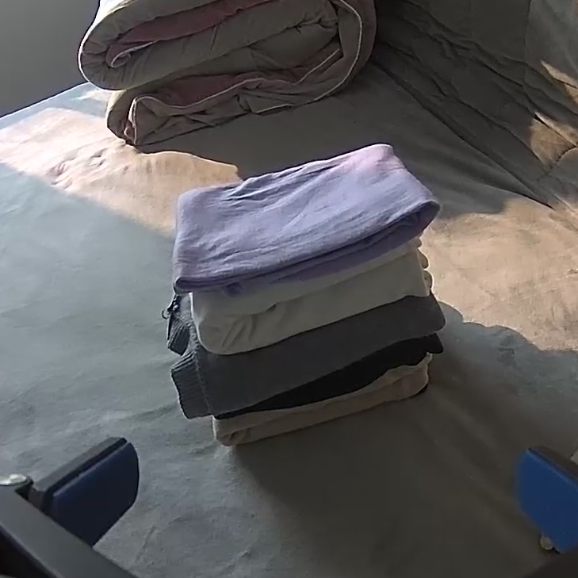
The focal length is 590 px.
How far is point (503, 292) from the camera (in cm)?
55.1
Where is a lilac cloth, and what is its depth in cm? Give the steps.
Position in the image: (313, 220)
Edges: (174, 253), (428, 190)
Apparent size = √((428 - 174)² + (253 - 190)²) = 262 px
True size ≈ 17.4 cm
Depth = focal length · true size / apparent size = 590 · 17.4 / 262 = 39.2 cm
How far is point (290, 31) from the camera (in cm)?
91.8
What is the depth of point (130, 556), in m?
0.408
